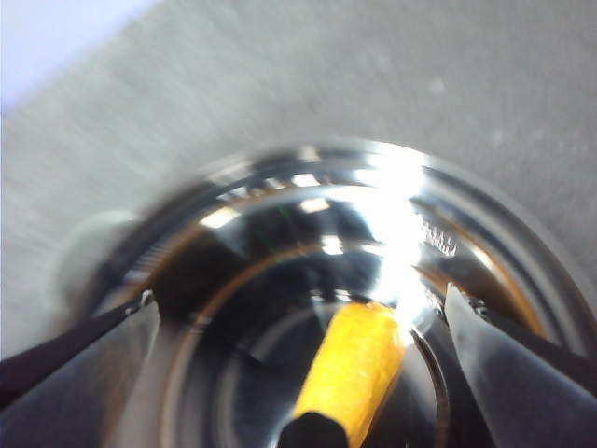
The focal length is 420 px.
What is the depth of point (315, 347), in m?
0.257
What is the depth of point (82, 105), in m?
0.497
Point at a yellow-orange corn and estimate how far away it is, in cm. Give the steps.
Position in the image: (354, 364)
Edges: (332, 420), (382, 306)
Size in the image = √((382 - 332)² + (420 - 306)²) = 124 px
Physical size ≈ 6.2 cm
Distance = focal length · physical size / size in the image = 420 · 6.2 / 124 = 21.0 cm
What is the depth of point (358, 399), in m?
0.203
